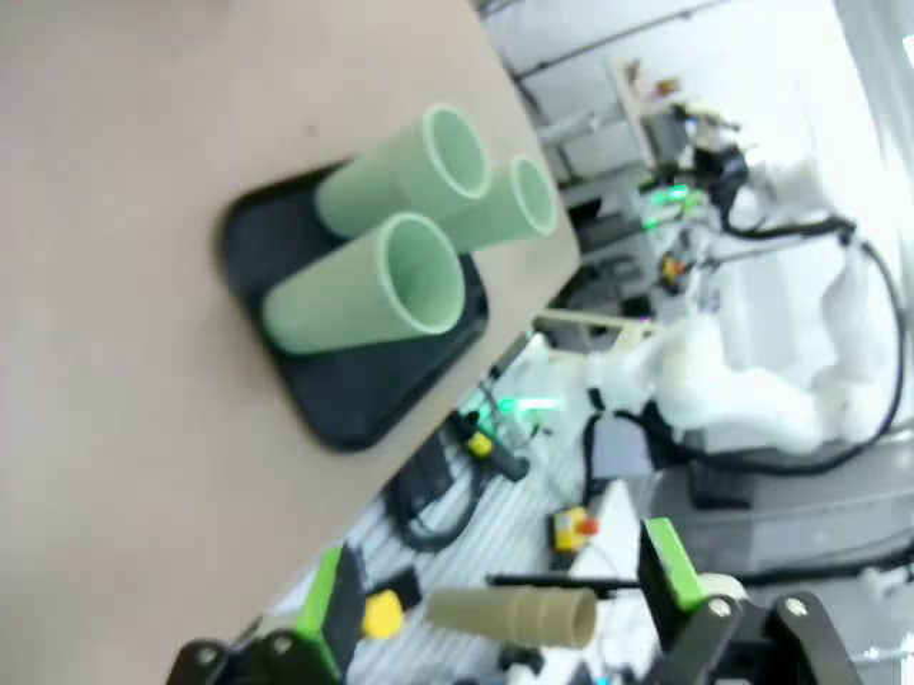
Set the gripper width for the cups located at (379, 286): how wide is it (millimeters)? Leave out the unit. 78
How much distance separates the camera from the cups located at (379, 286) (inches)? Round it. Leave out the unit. 13
